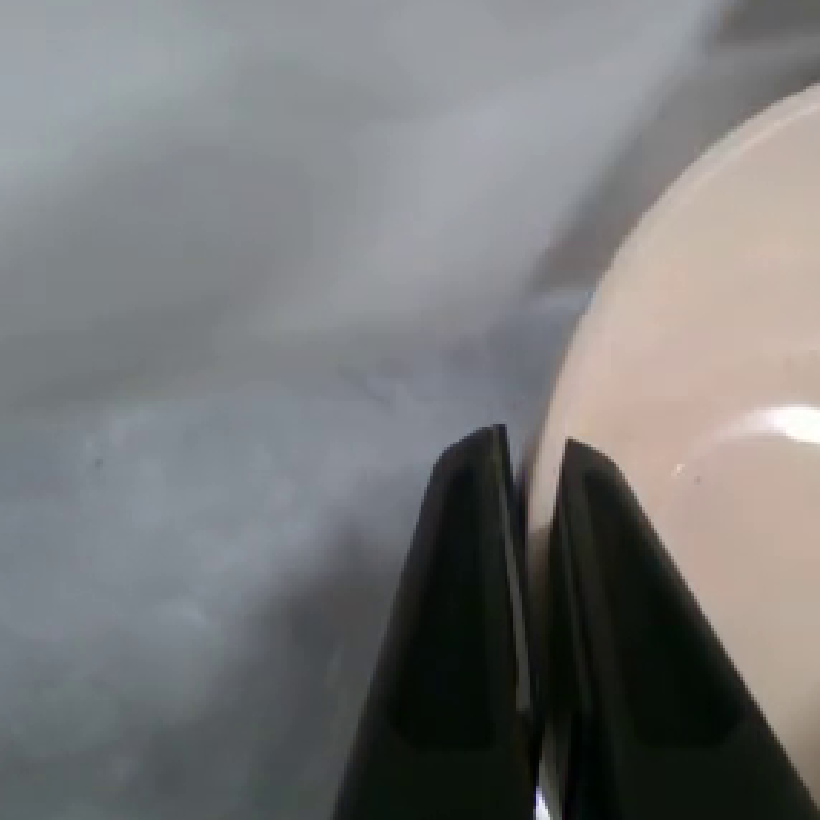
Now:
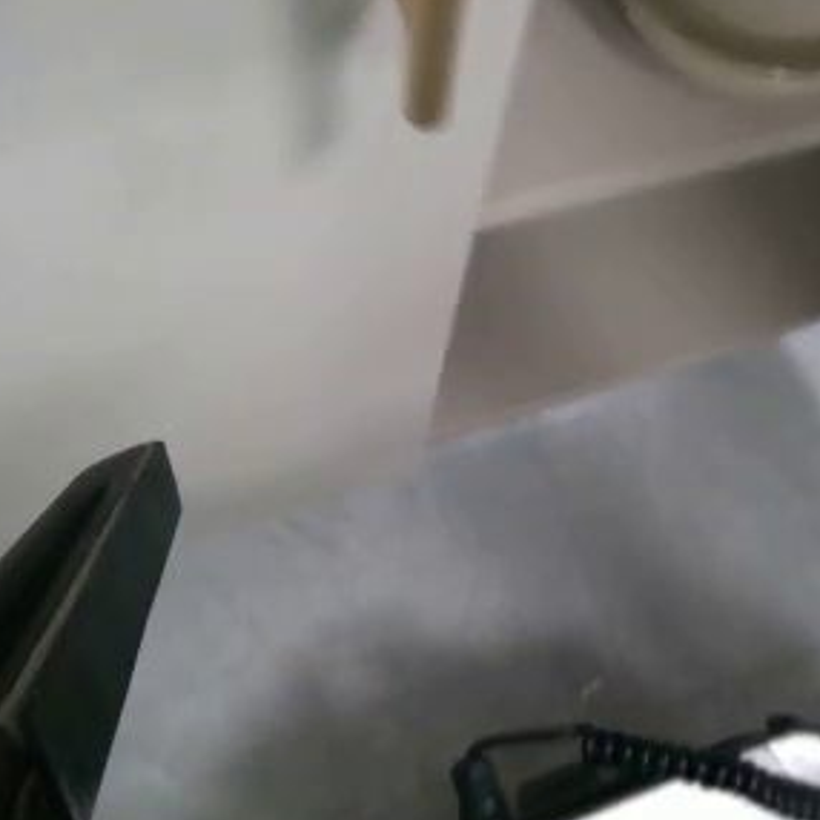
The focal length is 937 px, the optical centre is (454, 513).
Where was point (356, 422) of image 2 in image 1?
[455, 279]
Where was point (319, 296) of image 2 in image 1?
[482, 139]
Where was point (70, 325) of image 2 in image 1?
[232, 142]
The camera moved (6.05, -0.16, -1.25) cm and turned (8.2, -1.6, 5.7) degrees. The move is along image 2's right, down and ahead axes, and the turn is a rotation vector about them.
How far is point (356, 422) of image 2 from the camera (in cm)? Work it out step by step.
Match in image 1: (455, 279)
Lens distortion: small
Corrected for the turn = (455, 279) rotated by (-8.2, 1.6, -5.7) degrees = (465, 417)
Parallax in x = 465 - 356 = 109 px
Pixels from centre = 465 - 454 = 11 px
Depth = (focal length · move right - pixels from centre · move ahead) / parallax = (937 · 6.05 - 11 · (-1.25)) / 109 = (5668.85 - (-13.75)) / 109 = 5682.6 / 109 = 52.1 cm
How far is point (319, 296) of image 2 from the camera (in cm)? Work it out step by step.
Match in image 1: (482, 139)
Lens distortion: small
Corrected for the turn = (482, 139) rotated by (-8.2, 1.6, -5.7) degrees = (477, 284)
Parallax in x = 477 - 319 = 158 px
Pixels from centre = 477 - 454 = 23 px
Depth = (focal length · move right - pixels from centre · move ahead) / parallax = (937 · 6.05 - 23 · (-1.25)) / 158 = (5668.85 - (-28.75)) / 158 = 5697.6 / 158 = 36.1 cm
